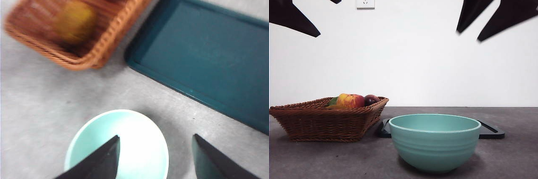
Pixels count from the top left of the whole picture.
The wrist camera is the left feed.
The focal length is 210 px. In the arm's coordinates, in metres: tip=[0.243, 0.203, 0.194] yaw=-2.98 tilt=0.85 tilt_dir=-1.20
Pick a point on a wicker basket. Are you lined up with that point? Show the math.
Wicker basket: pixel (45, 35)
Spot straight below the gripper: (184, 171)
Error right in the image ≈ -0.235 m
Error up in the image ≈ 0.229 m
Image right, in the arm's axes = (cos(yaw), sin(yaw)) = (cos(-2.98), sin(-2.98)) = (-0.987, -0.161)
Image up, in the arm's axes = (-sin(yaw), cos(yaw)) = (0.161, -0.987)
Move = error right × image right + error up × image up = -0.235 × (-0.987, -0.161) + 0.229 × (0.161, -0.987) = (0.269, -0.188) m
Goal = tip + move = (0.243, 0.203) + (0.269, -0.188) = (0.512, 0.015) m
Length of the move = √(0.269² + (-0.188)²) = 0.328 m
Lined up (within 0.02 m)? 0.328 ≥ 0.02, so no
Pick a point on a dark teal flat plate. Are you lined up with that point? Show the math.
Dark teal flat plate: pixel (217, 57)
Spot straight below the gripper: (184, 171)
Error right in the image ≈ 0.059 m
Error up in the image ≈ 0.162 m
Image right, in the arm's axes = (cos(yaw), sin(yaw)) = (cos(-2.98), sin(-2.98)) = (-0.987, -0.161)
Image up, in the arm's axes = (-sin(yaw), cos(yaw)) = (0.161, -0.987)
Move = error right × image right + error up × image up = 0.059 × (-0.987, -0.161) + 0.162 × (0.161, -0.987) = (-0.032, -0.169) m
Goal = tip + move = (0.243, 0.203) + (-0.032, -0.169) = (0.211, 0.034) m
Length of the move = √((-0.032)² + (-0.169)²) = 0.172 m
Lined up (within 0.02 m)? 0.172 ≥ 0.02, so no
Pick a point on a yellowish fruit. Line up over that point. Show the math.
Yellowish fruit: pixel (76, 20)
Spot straight below the gripper: (184, 171)
Error right in the image ≈ -0.151 m
Error up in the image ≈ 0.215 m
Image right, in the arm's axes = (cos(yaw), sin(yaw)) = (cos(-2.98), sin(-2.98)) = (-0.987, -0.161)
Image up, in the arm's axes = (-sin(yaw), cos(yaw)) = (0.161, -0.987)
Move = error right × image right + error up × image up = -0.151 × (-0.987, -0.161) + 0.215 × (0.161, -0.987) = (0.184, -0.188) m
Goal = tip + move = (0.243, 0.203) + (0.184, -0.188) = (0.427, 0.015) m
Length of the move = √(0.184² + (-0.188)²) = 0.263 m
Lined up already (within 0.02 m)? 0.263 ≥ 0.02, so no
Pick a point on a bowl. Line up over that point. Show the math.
Bowl: pixel (140, 159)
Spot straight below the gripper: (184, 171)
Error right in the image ≈ -0.058 m
Error up in the image ≈ 0.015 m
Image right, in the arm's axes = (cos(yaw), sin(yaw)) = (cos(-2.98), sin(-2.98)) = (-0.987, -0.161)
Image up, in the arm's axes = (-sin(yaw), cos(yaw)) = (0.161, -0.987)
Move = error right × image right + error up × image up = -0.058 × (-0.987, -0.161) + 0.015 × (0.161, -0.987) = (0.060, -0.005) m
Goal = tip + move = (0.243, 0.203) + (0.060, -0.005) = (0.303, 0.198) m
Length of the move = √(0.060² + (-0.005)²) = 0.060 m
Lined up already (within 0.02 m)? 0.060 ≥ 0.02, so no
